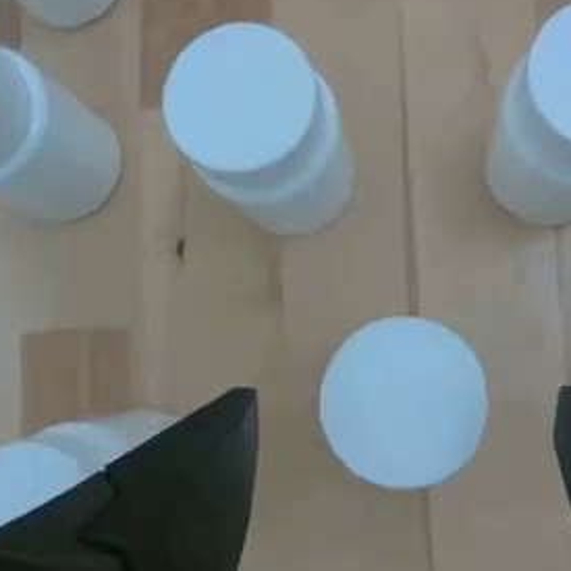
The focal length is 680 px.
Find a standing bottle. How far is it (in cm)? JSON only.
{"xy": [401, 401], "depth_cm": 14.2}
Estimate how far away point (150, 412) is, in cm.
21.7
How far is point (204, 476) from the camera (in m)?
0.08
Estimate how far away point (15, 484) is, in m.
0.15
